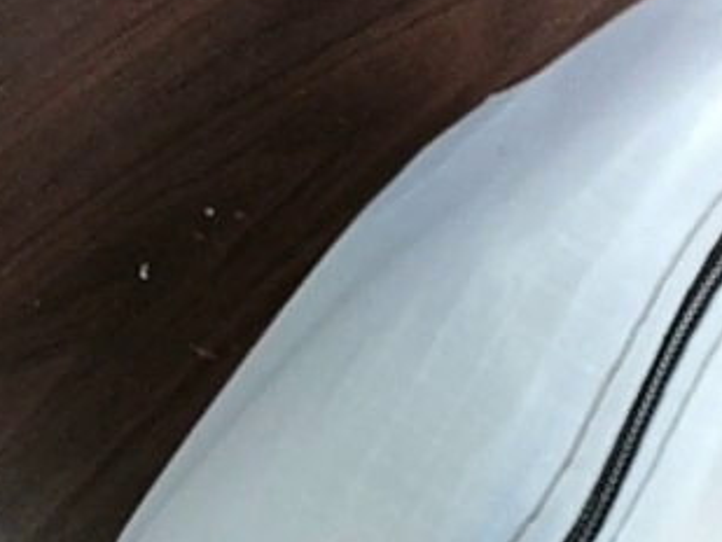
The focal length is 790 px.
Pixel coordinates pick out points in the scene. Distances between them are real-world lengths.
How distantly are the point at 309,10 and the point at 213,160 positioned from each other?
4.9 centimetres

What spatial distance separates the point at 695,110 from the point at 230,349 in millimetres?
136

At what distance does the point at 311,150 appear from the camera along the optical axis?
0.20 meters

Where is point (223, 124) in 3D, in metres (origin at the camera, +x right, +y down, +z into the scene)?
(-0.035, -0.038, 0.199)

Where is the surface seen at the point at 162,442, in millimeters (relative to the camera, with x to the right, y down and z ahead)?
(-49, 41, 186)

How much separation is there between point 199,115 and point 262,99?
0.055 feet

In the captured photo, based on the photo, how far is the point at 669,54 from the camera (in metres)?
0.08

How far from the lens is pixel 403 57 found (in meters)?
0.21

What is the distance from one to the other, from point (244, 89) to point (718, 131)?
14.2cm

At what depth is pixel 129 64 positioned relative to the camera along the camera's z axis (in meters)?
0.20

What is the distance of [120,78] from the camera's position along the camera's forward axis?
197 millimetres

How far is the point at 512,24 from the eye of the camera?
21.4cm

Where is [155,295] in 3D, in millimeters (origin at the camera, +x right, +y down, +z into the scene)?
(-51, 5, 191)

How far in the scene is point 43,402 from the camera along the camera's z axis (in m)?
0.18

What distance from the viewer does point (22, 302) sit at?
0.612 ft

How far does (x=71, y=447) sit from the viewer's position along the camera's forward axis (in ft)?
0.60
